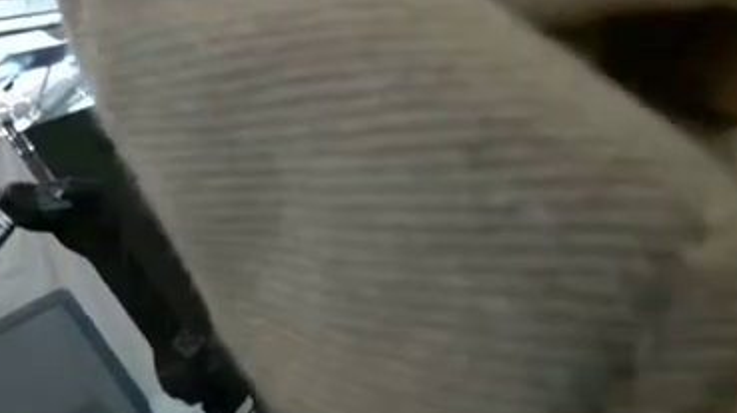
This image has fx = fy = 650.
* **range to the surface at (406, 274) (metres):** 0.057
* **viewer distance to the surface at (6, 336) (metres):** 1.487
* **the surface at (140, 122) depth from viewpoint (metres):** 0.064
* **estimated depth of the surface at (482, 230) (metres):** 0.055
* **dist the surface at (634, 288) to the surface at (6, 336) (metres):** 1.719
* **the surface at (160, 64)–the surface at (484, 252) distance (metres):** 0.035
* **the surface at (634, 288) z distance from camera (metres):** 0.053
